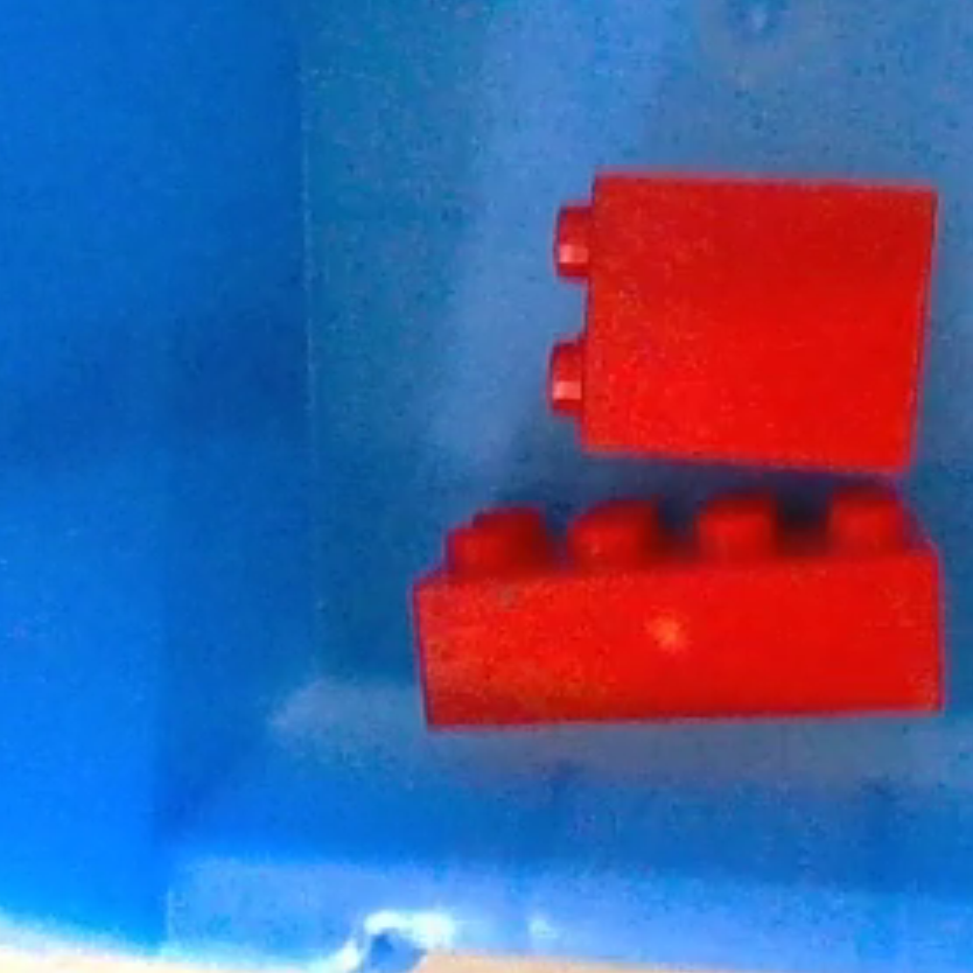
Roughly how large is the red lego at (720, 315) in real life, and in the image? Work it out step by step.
Physical size: about 3.8 cm
Opposite edges: (590, 305), (921, 332)
Size in pixels = sqrt((921 - 590)^2 + (332 - 305)^2) = 332 px
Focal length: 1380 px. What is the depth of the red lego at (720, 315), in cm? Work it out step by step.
Distance = focal length * physical size / size in pixels = 1380 * 3.8 / 332 = 15.8 cm
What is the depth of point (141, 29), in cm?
14.7
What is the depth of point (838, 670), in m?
0.16
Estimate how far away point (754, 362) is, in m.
0.16
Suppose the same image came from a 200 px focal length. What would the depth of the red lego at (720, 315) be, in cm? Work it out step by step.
Distance = focal length * physical size / size in pixels = 200 * 3.8 / 332 = 2.3 cm
